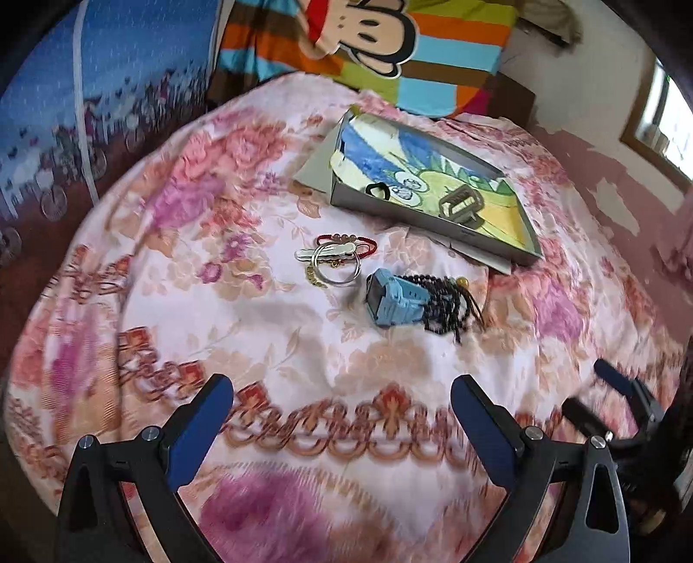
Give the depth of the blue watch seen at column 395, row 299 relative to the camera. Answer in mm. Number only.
216
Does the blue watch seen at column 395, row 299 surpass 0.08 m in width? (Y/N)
N
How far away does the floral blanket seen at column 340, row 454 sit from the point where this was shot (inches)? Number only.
5.3
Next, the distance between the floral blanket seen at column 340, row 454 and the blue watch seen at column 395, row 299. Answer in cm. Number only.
12.9
